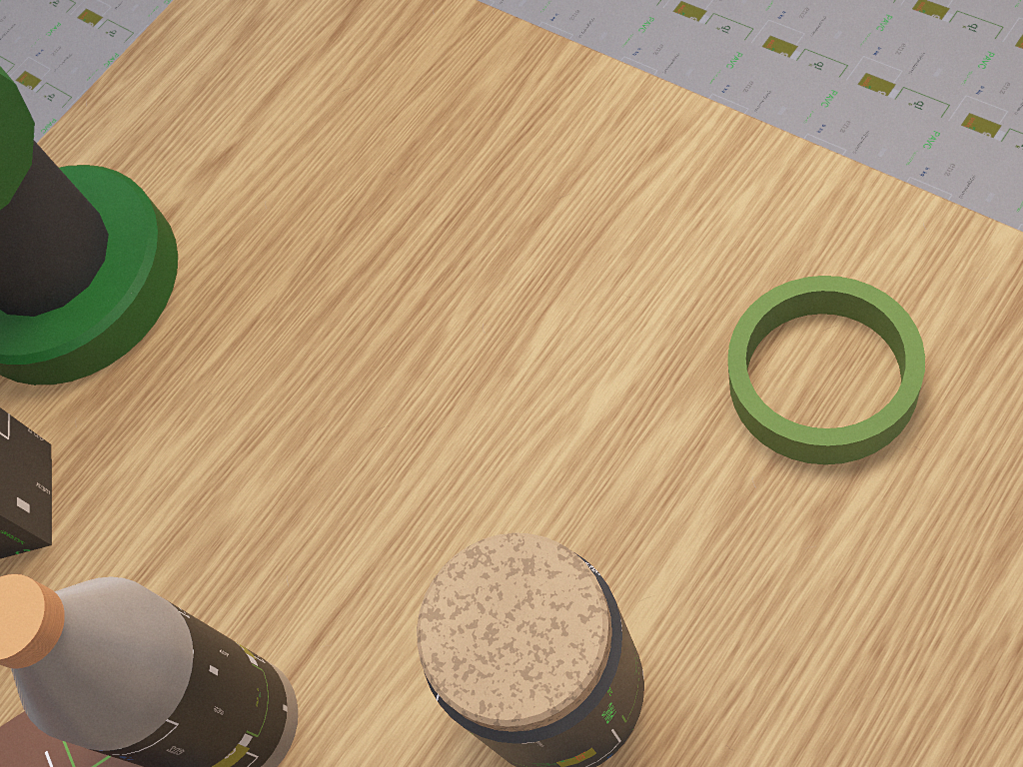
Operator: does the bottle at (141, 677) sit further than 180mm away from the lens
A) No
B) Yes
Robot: B
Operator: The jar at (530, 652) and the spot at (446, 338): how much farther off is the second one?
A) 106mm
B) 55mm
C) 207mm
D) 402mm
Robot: C
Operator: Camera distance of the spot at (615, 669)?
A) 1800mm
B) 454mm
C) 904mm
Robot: B
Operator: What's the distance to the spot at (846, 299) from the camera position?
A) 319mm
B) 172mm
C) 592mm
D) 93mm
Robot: C
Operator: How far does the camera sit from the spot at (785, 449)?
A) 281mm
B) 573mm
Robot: B
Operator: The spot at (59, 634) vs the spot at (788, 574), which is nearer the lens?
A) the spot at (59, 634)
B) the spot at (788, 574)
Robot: A
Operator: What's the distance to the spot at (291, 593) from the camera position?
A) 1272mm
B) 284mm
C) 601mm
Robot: C
